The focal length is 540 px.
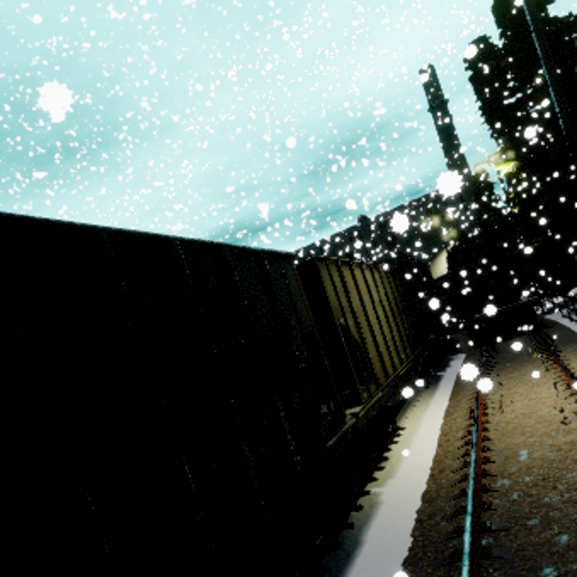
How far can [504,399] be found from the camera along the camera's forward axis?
1362cm

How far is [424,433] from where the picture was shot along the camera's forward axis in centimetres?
1280

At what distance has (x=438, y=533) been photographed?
6.86m

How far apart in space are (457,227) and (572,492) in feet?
227

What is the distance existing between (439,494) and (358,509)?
1.30m

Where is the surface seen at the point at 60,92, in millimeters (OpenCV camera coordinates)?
(-1073, -887, 2674)

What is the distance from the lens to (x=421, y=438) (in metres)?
12.4

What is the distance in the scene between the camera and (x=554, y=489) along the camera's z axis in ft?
23.5

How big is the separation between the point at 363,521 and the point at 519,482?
230 centimetres

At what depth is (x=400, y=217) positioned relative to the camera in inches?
167

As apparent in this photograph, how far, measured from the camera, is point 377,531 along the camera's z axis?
24.6 ft

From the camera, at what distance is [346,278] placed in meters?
12.2

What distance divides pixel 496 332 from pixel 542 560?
27716 mm

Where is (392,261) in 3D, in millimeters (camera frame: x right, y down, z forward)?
(4323, -907, 24005)

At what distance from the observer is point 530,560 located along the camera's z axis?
215 inches

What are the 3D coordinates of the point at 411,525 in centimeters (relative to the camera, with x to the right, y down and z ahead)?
(178, 345, 756)
